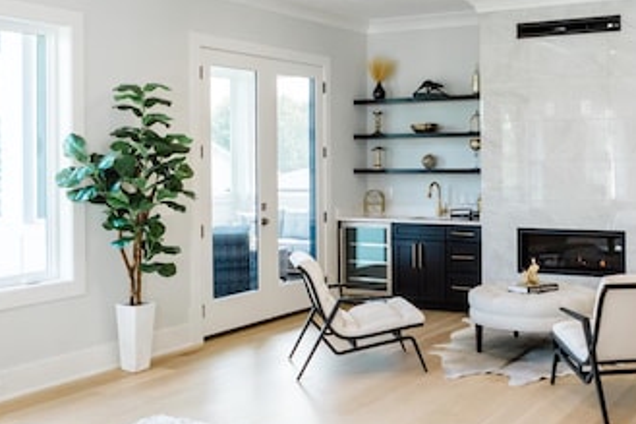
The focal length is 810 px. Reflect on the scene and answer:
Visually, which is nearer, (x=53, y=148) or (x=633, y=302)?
(x=633, y=302)

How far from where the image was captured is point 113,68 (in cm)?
546

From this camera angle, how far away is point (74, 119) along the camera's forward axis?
5197 millimetres

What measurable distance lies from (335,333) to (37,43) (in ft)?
8.39

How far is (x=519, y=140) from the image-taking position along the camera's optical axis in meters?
6.60

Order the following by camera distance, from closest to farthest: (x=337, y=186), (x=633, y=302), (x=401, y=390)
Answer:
(x=633, y=302) → (x=401, y=390) → (x=337, y=186)

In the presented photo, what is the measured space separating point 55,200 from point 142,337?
1029mm

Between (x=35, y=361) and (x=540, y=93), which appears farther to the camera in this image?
(x=540, y=93)

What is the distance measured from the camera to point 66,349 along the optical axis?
5266mm

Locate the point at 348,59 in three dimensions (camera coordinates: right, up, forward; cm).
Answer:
(30, 148, 777)

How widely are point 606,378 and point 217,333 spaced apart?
297cm

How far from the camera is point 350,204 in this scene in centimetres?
790

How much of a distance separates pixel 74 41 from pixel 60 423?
227 cm

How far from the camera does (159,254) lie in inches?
227

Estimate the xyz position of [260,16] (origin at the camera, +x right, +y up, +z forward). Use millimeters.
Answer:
(-473, 1613, 6664)

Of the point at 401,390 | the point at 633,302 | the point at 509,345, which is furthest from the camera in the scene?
the point at 509,345

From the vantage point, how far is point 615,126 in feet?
20.1

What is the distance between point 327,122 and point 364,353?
8.39 ft

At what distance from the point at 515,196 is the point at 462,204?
948 mm

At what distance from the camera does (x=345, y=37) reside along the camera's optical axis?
771cm

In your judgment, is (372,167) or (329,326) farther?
(372,167)

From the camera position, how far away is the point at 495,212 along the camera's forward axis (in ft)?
22.2

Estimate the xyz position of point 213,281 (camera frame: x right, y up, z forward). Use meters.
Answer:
(-0.78, -0.52, 6.38)
